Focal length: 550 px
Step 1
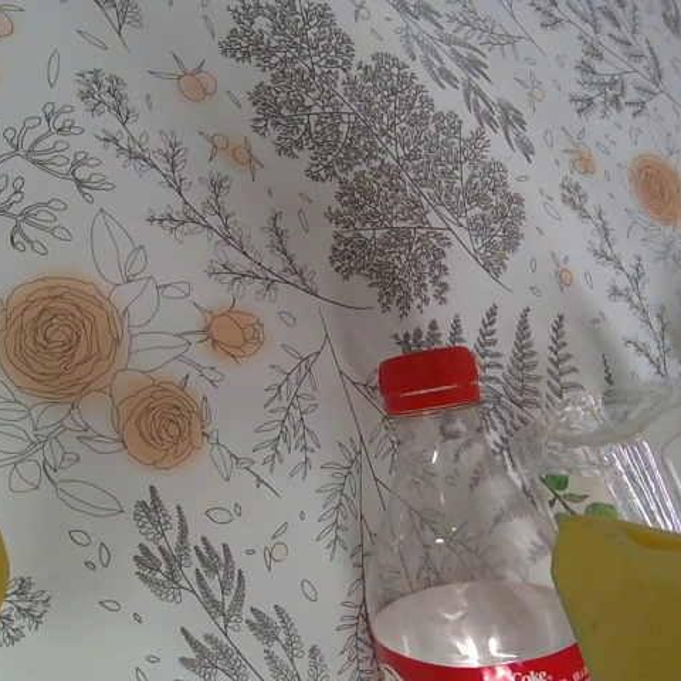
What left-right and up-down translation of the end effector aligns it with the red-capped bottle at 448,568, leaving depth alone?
6.4 cm right, then 9.1 cm down.

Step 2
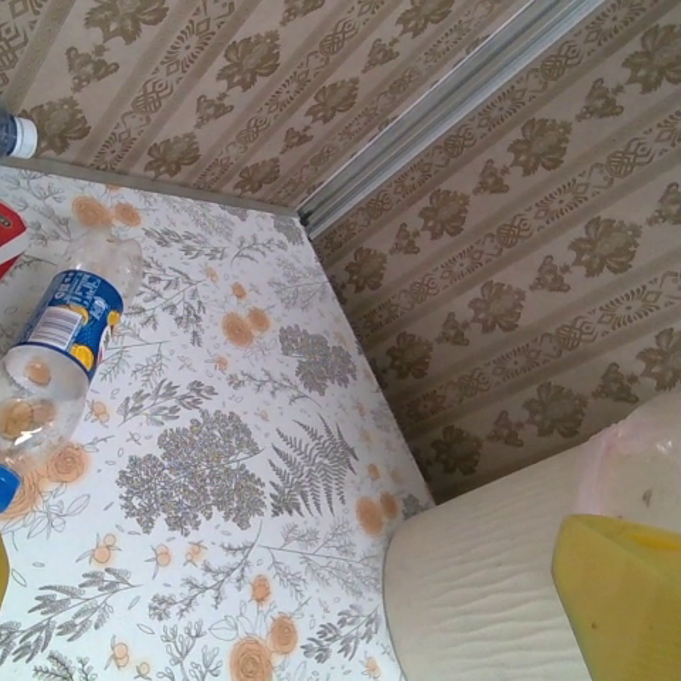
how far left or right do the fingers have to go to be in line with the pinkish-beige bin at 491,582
18.0 cm right.

